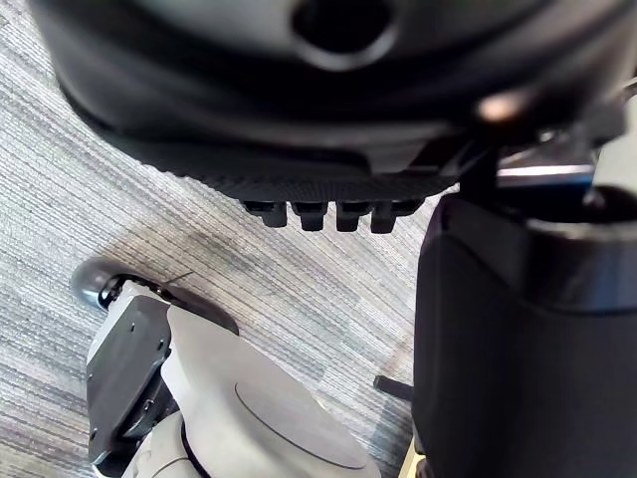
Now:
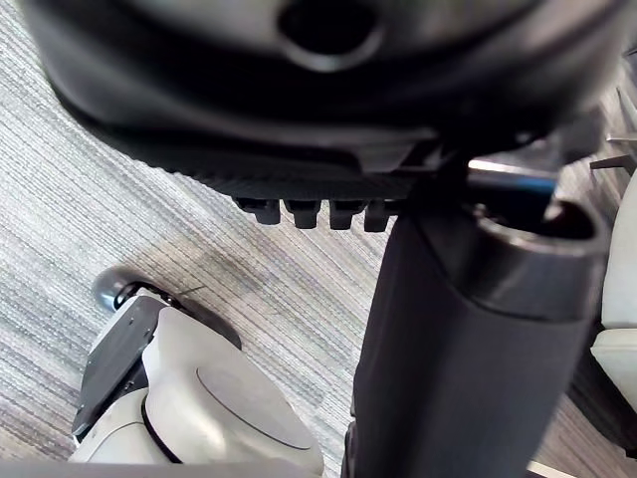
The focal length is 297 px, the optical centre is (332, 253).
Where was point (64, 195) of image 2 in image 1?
[20, 182]
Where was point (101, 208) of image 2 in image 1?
[65, 194]
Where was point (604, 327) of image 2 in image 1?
hidden
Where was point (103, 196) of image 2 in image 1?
[65, 180]
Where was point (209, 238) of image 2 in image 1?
[191, 219]
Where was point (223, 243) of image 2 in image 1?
[207, 224]
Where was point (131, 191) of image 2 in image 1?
[97, 172]
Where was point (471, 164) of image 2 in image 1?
moved
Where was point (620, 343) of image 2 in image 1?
hidden
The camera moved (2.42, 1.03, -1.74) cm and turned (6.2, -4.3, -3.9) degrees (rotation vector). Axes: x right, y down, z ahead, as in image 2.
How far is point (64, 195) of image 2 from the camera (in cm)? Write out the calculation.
Match in image 1: (20, 182)
Lens distortion: small
Corrected for the turn = (20, 182) rotated by (-6.2, 4.3, 3.9) degrees = (73, 201)
Shift in x = 73 − 64 = 9 px, too small to triangulate
Estimated depth ≈ 39.3 cm
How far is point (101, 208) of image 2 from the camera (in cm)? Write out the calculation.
Match in image 1: (65, 194)
Lens distortion: small
Corrected for the turn = (65, 194) rotated by (-6.2, 4.3, 3.9) degrees = (110, 214)
Shift in x = 110 − 101 = 9 px, too small to triangulate
Estimated depth ≈ 40.5 cm
